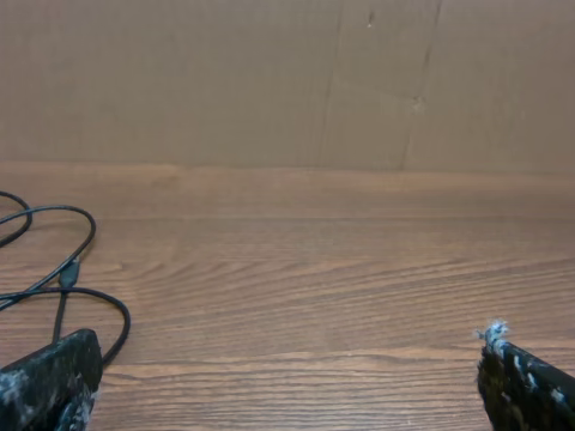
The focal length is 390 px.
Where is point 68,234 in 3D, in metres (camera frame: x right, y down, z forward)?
(-0.236, 0.020, 0.424)

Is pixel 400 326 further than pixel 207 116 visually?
No

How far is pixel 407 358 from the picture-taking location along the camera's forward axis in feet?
1.018

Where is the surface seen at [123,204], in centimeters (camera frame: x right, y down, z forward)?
(-20.4, -1.4, 48.9)

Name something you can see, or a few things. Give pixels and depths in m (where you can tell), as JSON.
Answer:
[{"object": "brown cardboard wall", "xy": [296, 83], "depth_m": 0.568}, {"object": "cables", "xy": [68, 275]}]

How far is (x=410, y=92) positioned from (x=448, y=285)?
1.087ft

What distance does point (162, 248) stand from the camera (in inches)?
16.33

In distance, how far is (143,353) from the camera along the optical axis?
0.971ft

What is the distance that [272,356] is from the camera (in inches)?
11.92

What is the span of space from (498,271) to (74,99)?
0.585 meters

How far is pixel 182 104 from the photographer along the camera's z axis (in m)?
0.562

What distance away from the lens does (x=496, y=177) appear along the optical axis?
2.180 feet

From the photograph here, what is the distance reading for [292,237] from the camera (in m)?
0.453

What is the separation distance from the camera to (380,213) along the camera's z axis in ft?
1.703

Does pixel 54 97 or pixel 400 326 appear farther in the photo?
pixel 54 97

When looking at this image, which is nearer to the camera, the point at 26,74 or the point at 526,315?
the point at 526,315

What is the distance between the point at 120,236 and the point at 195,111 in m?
0.229

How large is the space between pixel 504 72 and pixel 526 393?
658mm
